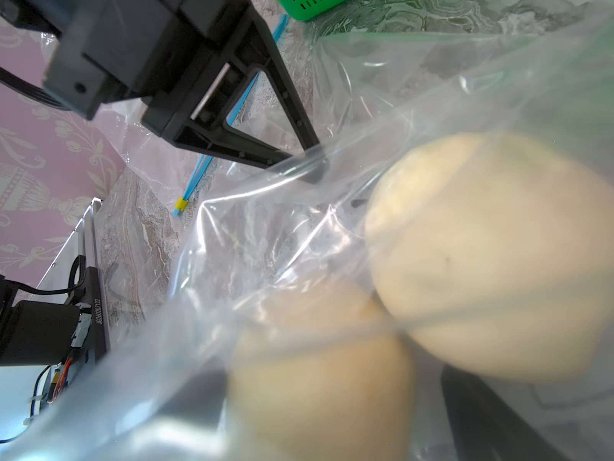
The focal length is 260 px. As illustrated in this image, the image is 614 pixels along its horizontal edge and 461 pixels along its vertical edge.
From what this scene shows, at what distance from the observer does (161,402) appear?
0.21 m

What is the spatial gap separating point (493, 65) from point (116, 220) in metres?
0.51

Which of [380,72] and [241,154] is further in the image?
[380,72]

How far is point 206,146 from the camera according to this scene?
13.1 cm

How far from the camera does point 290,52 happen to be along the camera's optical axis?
0.948 ft

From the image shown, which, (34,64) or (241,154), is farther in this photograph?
(34,64)

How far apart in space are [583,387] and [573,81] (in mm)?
128

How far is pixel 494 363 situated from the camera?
0.09 m

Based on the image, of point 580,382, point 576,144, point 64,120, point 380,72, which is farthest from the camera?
point 64,120

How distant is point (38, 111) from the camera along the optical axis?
47.2 cm

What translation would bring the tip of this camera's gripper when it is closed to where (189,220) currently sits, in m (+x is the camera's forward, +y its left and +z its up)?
(0.205, 0.138, 0.060)

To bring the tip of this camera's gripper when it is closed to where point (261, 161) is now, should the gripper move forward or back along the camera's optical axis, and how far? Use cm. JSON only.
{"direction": "forward", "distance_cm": 5.0}

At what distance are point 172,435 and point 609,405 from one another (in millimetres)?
137

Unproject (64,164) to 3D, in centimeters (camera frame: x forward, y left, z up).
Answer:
(52.1, 44.3, 11.4)

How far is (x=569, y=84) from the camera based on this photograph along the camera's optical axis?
0.11m

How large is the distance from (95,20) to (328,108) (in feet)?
0.53

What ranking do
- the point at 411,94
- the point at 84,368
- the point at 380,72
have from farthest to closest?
the point at 84,368
the point at 380,72
the point at 411,94

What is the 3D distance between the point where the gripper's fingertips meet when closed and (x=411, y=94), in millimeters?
167

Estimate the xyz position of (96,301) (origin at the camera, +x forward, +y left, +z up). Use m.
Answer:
(0.367, 0.271, -0.086)

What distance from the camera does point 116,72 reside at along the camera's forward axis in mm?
92

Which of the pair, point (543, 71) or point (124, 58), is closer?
point (124, 58)

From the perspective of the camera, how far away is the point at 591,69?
11.0 centimetres

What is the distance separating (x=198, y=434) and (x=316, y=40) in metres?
0.30

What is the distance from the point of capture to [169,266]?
0.960ft

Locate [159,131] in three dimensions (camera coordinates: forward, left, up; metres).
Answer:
(0.121, 0.065, 0.041)

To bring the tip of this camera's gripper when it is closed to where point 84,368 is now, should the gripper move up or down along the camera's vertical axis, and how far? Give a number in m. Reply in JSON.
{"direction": "down", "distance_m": 0.090}

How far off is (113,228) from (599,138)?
55.3 centimetres
